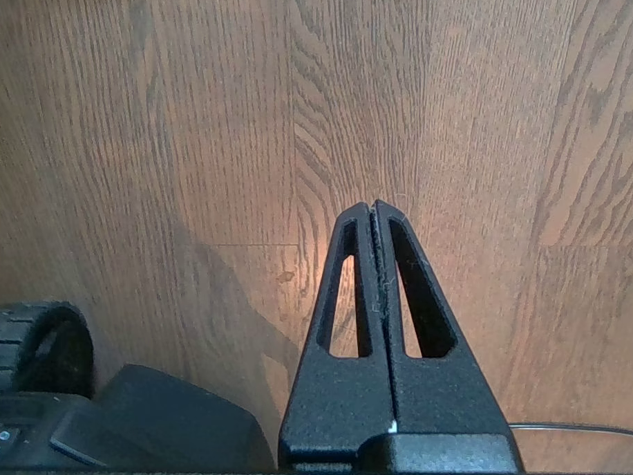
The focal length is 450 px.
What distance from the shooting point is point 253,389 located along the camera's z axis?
0.57 metres

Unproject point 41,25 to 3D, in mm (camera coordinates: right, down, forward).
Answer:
(-248, -191, 406)

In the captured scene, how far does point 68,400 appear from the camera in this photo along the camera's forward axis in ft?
1.20

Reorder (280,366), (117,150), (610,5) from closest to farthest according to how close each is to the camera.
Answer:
(610,5) < (117,150) < (280,366)

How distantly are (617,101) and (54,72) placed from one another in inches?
20.83

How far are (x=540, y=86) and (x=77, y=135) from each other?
1.467 feet

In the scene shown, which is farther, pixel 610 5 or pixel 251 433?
pixel 251 433

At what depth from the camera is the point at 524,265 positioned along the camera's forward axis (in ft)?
1.55

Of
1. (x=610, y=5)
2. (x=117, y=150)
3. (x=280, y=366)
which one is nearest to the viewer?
(x=610, y=5)

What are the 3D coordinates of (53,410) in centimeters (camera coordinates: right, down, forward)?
(-20.5, 13.5, 35.4)

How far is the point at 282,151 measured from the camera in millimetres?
441

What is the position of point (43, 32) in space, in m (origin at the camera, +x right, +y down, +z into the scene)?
(-0.248, -0.186, 0.409)

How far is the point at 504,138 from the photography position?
0.42 meters

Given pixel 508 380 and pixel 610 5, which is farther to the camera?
pixel 508 380

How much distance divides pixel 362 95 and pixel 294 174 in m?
0.10

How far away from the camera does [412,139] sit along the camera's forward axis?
1.401 ft

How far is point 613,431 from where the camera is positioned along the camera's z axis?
56.8 centimetres

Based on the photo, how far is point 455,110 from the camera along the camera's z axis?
0.41 metres

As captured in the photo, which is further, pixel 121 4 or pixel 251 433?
pixel 251 433

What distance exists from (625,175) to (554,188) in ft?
0.23

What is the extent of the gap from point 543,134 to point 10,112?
518 millimetres

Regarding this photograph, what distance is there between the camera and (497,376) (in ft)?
1.75

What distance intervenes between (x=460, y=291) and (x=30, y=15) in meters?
0.50
